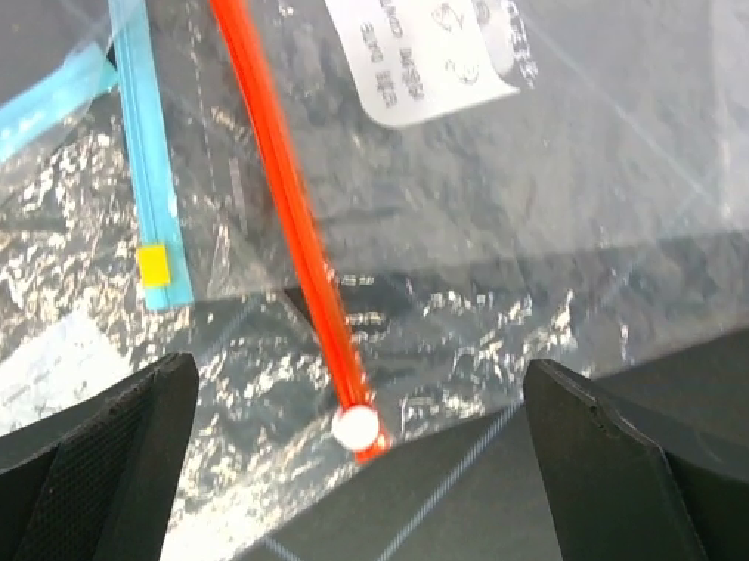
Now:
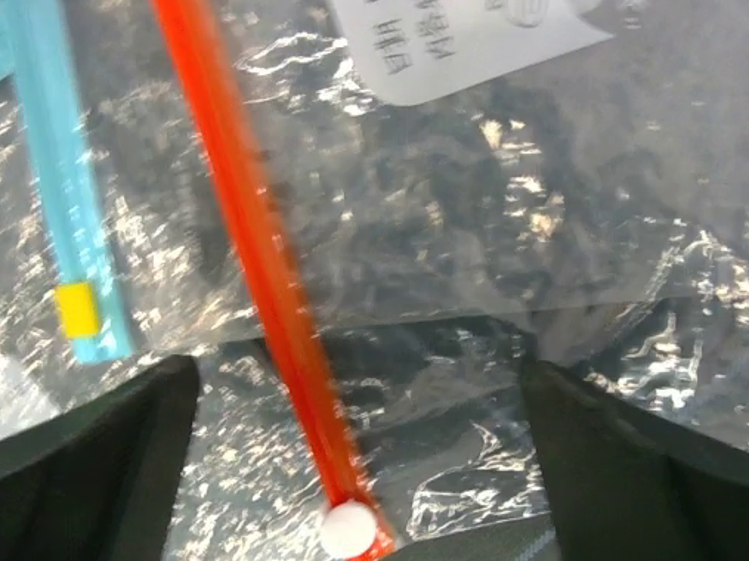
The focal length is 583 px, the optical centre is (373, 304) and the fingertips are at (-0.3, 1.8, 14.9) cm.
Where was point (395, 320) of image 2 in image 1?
[390, 271]
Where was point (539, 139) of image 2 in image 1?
[476, 153]
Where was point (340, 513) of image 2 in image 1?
[350, 415]
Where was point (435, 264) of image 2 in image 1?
[413, 233]
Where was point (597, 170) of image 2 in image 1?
[512, 172]
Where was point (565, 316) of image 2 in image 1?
[498, 267]
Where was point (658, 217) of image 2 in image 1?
[551, 201]
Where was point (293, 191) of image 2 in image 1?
[319, 180]
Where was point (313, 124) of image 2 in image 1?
[333, 138]
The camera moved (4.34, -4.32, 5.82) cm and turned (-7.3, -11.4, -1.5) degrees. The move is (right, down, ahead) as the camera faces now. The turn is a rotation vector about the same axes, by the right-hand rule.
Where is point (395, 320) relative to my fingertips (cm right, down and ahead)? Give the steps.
In image 1: (390, 271)
Lens distortion: small
With the camera's turn undone = (390, 271) rotated by (7.3, 11.4, 1.5) degrees = (512, 195)
Shift in y = 195 - 320 = -125 px
Pixels from centre = 195 - 304 = -109 px
Depth = (focal length * move down - pixels from centre * move ahead) / shift = (583 * (-4.32) - (-109) * 5.82) / (-125) = (-2518.56 - (-634.38)) / (-125) = -1884.18 / (-125) = 15.1 cm
Right of the camera = (x - centre x) * depth / focal length = (395 - 373) * 15.1 / 583 = 0.6 cm
Down from the camera = (y - centre y) * depth / focal length = (320 - 304) * 15.1 / 583 = 0.4 cm
Offset = (right, down, depth) - fingertips = (0.6, 0.4, 15.1) - (-0.3, 1.8, 14.9) = (0.9, -1.4, 0.2) cm
Between the fingers? maybe
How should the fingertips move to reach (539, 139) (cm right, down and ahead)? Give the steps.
In image 1: (476, 153)
Lens distortion: small
With the camera's turn undone = (476, 153) rotated by (7.3, 11.4, 1.5) degrees = (615, 63)
Shift in x = 615 - 539 = 76 px
Pixels from centre = 615 - 373 = 242 px
Depth = (focal length * move right - pixels from centre * move ahead) / shift = (583 * 4.34 - 242 * 5.82) / 76 = (2530.22 - 1408.44) / 76 = 1121.78 / 76 = 14.8 cm
Right of the camera = (x - centre x) * depth / focal length = (539 - 373) * 14.8 / 583 = 4.2 cm
Down from the camera = (y - centre y) * depth / focal length = (139 - 304) * 14.8 / 583 = -4.2 cm
Offset = (right, down, depth) - fingertips = (4.2, -4.2, 14.8) - (-0.3, 1.8, 14.9) = (4.5, -6.0, -0.1) cm
Between the fingers? no
